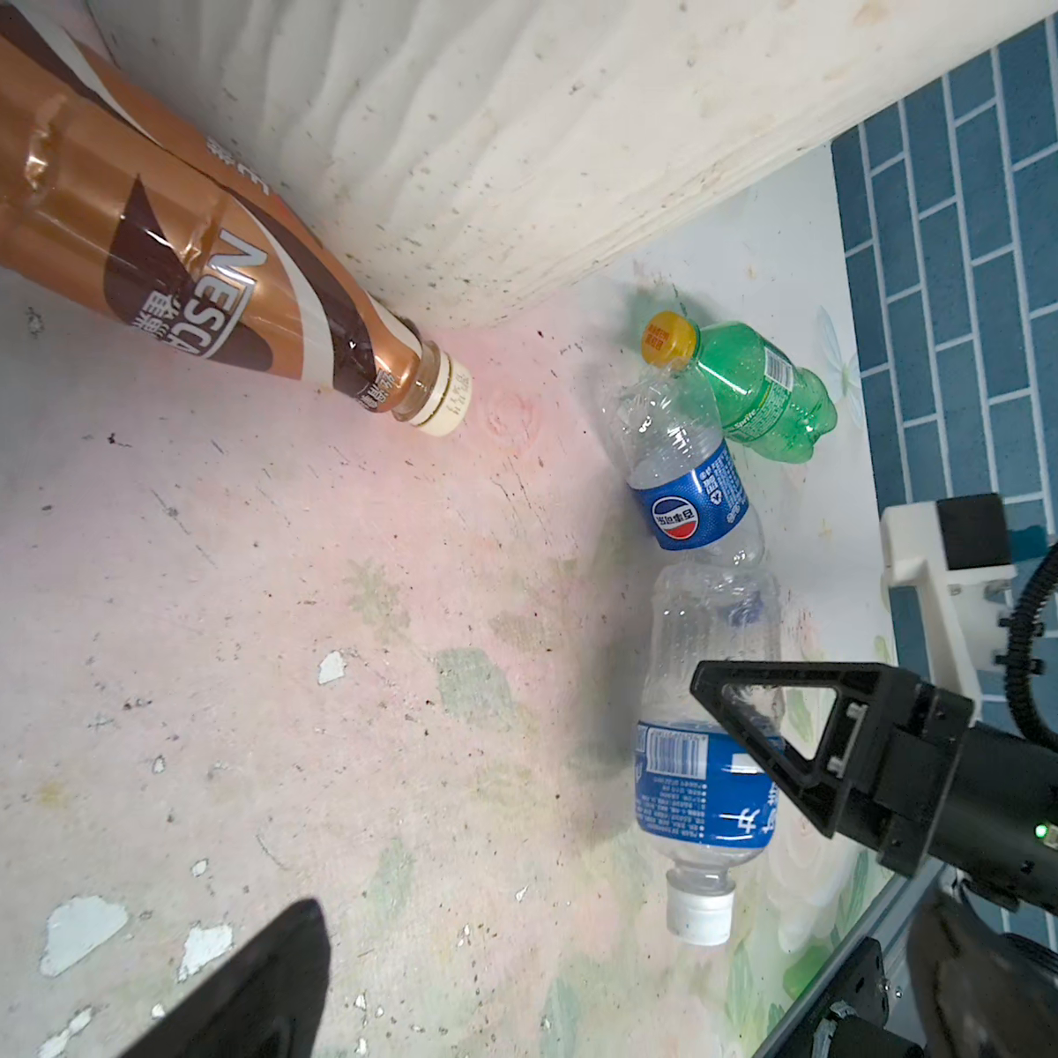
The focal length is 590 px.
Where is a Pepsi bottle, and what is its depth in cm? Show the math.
Position in the image: (693, 495)
Opposite edges: (633, 492), (730, 456)
Size in the image = √((730 − 633)² + (492 − 456)²) = 103 px
Actual size ≈ 5.7 cm
Distance from the camera = focal length × actual size ÷ size in the image = 590 × 5.7 ÷ 103 = 32.7 cm
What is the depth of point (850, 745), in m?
0.22
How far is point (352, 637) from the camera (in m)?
0.24
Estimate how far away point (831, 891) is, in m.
0.49
